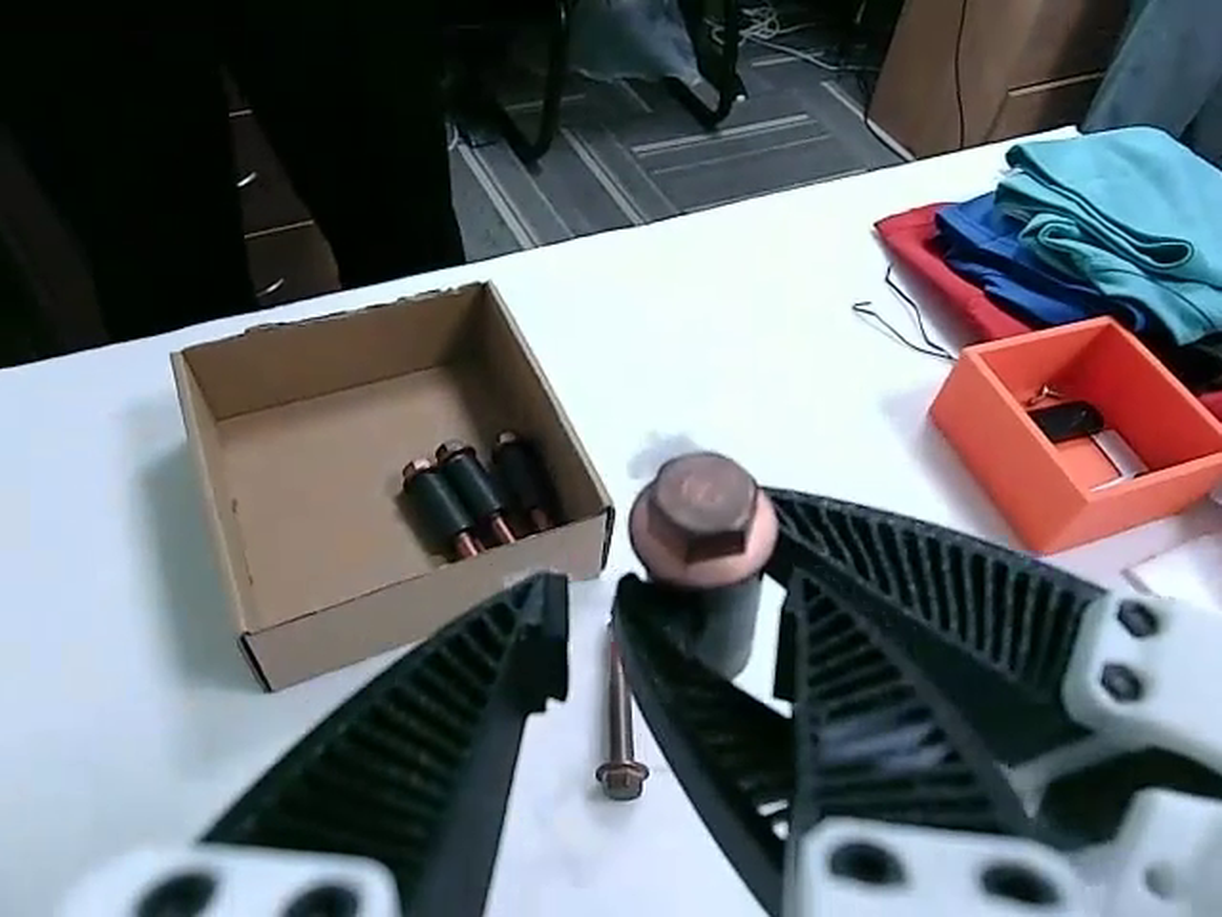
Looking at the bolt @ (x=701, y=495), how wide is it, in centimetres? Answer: 1.5 cm
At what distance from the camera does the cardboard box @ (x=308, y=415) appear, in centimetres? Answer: 43.7 cm
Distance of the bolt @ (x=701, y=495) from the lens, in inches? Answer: 4.9 in
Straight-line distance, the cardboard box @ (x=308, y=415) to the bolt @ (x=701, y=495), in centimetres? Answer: 35.4 cm
